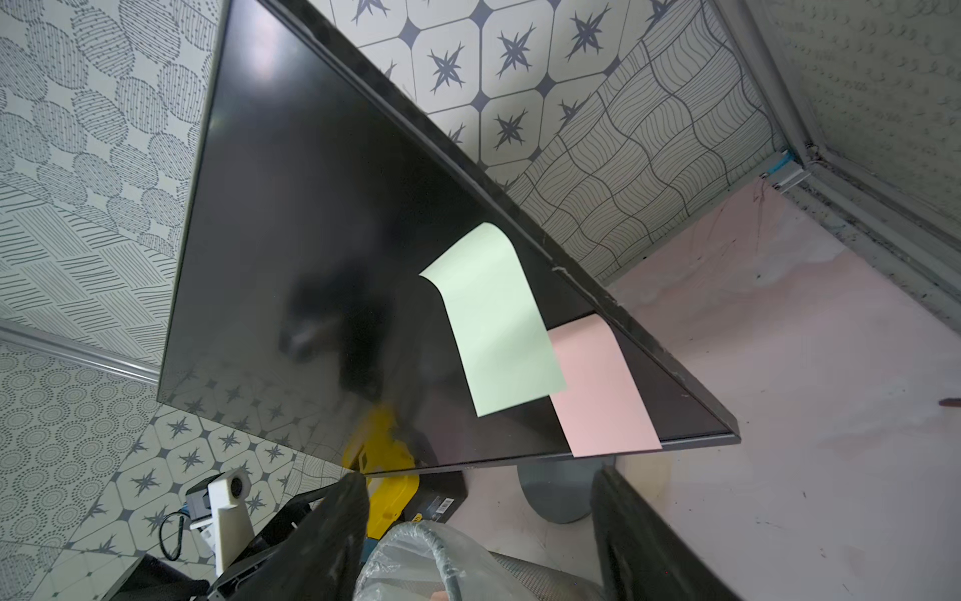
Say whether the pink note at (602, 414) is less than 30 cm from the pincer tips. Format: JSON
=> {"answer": true}
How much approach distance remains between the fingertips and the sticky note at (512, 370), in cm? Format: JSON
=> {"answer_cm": 5.4}
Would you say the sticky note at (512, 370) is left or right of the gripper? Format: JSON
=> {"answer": "right"}
